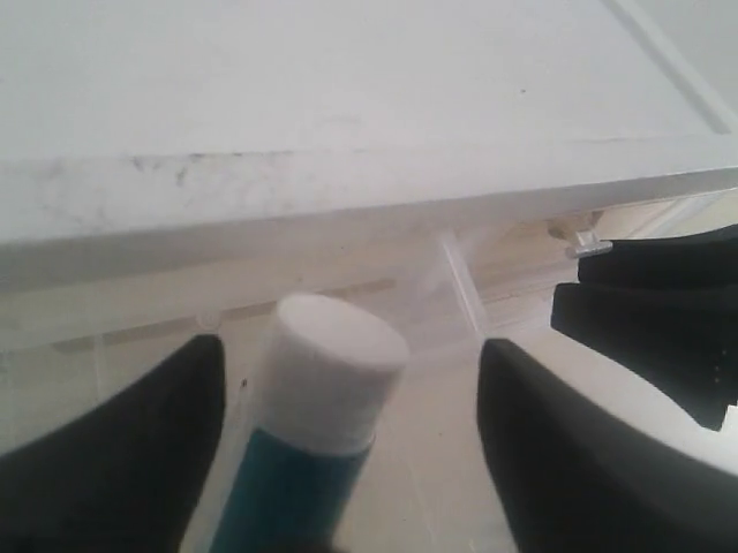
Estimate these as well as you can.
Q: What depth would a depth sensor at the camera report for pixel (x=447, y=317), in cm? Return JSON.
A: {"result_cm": 29.1}
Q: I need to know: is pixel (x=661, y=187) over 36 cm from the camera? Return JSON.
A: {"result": false}
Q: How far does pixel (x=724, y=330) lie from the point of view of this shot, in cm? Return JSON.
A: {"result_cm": 21.0}
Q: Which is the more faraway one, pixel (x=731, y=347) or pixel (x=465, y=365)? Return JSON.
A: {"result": "pixel (x=465, y=365)"}
